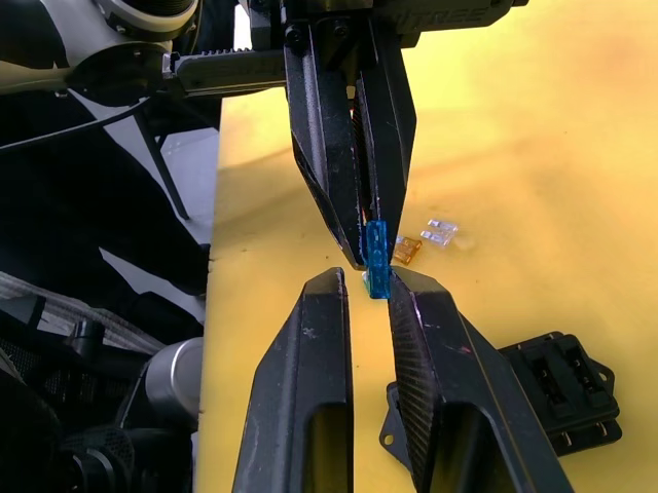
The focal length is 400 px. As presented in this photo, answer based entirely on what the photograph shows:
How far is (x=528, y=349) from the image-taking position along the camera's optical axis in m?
0.179

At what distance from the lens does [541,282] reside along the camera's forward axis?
8.40 inches

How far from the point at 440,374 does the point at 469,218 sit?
203 millimetres

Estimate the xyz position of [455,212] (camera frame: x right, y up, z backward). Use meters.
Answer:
(0.081, 0.020, -0.254)

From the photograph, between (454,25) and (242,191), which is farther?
(242,191)

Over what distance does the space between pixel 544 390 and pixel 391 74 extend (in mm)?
150

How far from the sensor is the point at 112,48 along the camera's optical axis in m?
0.229

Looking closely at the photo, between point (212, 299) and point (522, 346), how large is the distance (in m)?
0.196

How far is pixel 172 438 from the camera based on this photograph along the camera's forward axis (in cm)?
36.7

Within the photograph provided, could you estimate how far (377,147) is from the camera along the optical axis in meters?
0.100

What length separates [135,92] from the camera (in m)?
0.258

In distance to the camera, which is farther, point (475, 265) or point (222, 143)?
point (222, 143)

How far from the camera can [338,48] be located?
0.107m

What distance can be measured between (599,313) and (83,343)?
693 mm

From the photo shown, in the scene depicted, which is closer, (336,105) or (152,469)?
(336,105)

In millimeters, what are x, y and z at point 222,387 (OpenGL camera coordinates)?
(-64, -88, -241)

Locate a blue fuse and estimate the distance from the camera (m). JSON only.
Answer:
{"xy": [377, 256], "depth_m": 0.093}

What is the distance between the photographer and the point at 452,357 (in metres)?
0.064
